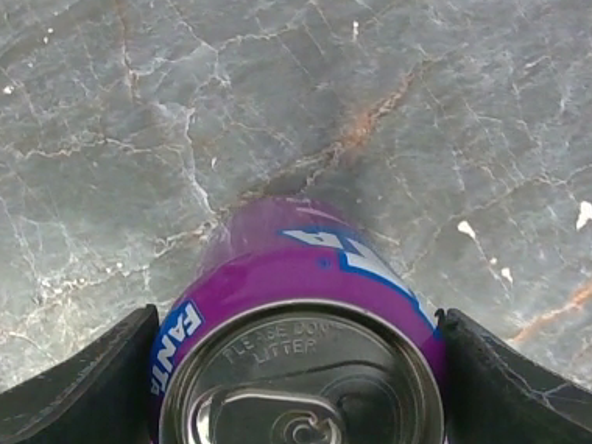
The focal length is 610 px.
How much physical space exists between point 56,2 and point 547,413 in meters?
0.212

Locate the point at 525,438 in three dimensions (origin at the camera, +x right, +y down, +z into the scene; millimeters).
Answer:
(34, 32, 86)

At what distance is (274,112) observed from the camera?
22.7 cm

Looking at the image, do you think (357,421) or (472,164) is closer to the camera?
(357,421)

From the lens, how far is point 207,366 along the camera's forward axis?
4.31 inches

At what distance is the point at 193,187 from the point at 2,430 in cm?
15.6

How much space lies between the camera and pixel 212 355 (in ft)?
0.359

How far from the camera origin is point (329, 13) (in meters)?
0.226

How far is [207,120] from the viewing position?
227 millimetres

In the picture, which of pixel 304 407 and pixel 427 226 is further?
pixel 427 226

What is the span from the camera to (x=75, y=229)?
228 millimetres

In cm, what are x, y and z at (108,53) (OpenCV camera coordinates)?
(-6.8, -6.0, 22.4)

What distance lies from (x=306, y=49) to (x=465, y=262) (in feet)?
0.328

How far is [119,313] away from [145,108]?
7.7 centimetres

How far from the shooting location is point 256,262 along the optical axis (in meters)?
0.119

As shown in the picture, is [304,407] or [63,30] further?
[63,30]

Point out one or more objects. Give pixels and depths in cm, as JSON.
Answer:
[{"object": "grey marbled table", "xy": [589, 72], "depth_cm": 23.0}]

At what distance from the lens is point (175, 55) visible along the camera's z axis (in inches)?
8.86
